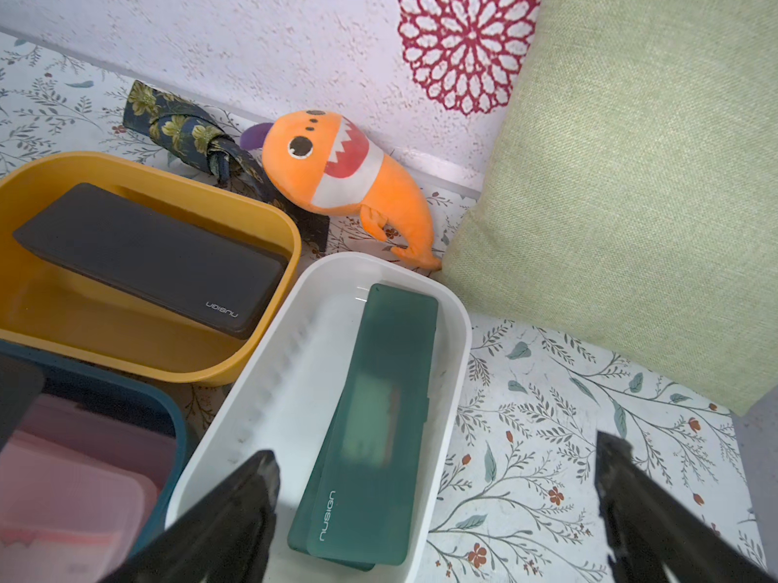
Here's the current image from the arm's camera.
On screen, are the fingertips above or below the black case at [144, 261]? below
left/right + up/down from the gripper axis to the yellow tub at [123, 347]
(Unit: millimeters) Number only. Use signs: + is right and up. (-281, -89)
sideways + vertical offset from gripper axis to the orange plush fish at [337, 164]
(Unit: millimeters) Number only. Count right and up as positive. (-108, 39)
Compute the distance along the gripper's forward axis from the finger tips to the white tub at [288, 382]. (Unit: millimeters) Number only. 172
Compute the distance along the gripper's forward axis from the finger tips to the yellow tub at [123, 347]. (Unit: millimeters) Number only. 172
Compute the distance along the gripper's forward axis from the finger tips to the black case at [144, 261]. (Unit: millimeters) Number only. 192
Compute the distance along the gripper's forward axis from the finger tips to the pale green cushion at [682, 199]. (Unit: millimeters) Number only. 201
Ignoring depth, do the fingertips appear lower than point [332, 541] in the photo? no
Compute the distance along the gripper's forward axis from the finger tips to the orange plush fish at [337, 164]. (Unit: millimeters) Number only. 296
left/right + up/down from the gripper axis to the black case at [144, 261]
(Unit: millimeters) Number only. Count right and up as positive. (-251, -21)
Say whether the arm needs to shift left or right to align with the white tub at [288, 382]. left
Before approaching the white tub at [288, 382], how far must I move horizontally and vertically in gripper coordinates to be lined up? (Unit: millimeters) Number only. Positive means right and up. (-142, -126)
